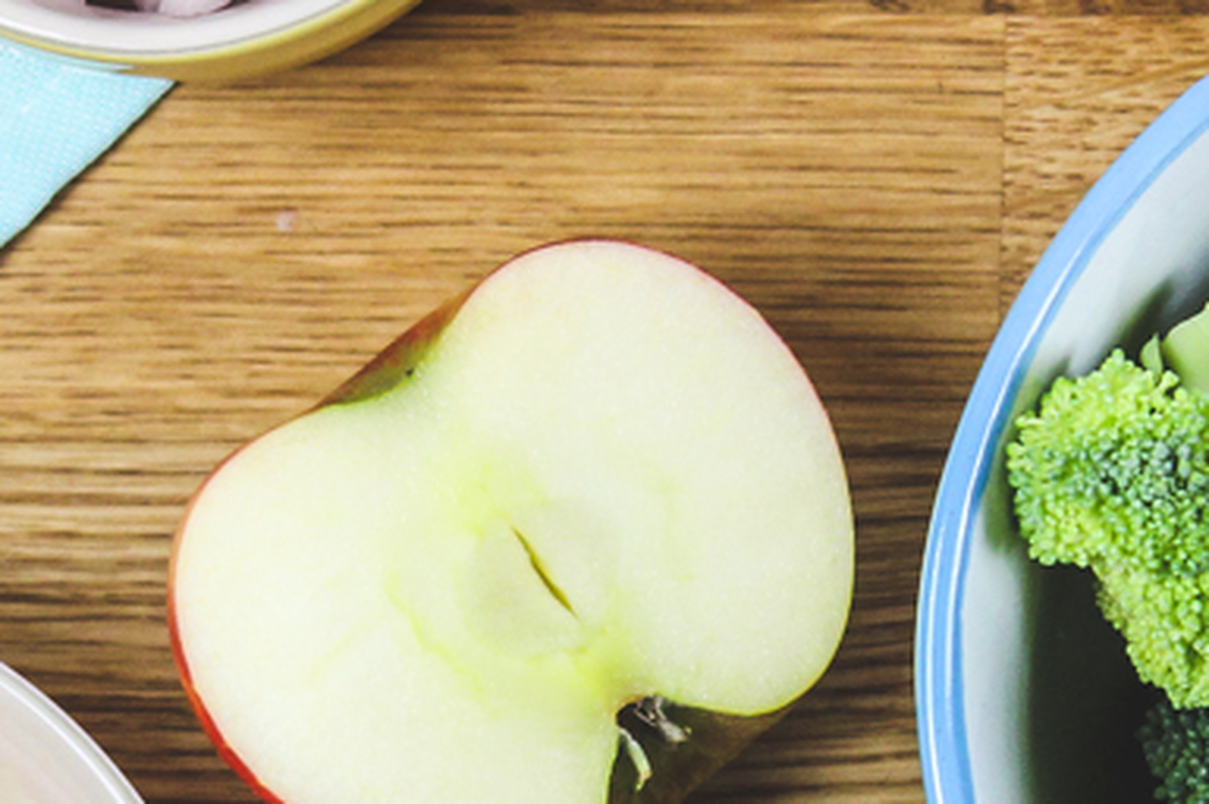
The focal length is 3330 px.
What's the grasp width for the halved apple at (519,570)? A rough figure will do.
0.08 meters

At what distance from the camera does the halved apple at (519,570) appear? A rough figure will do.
0.37 meters

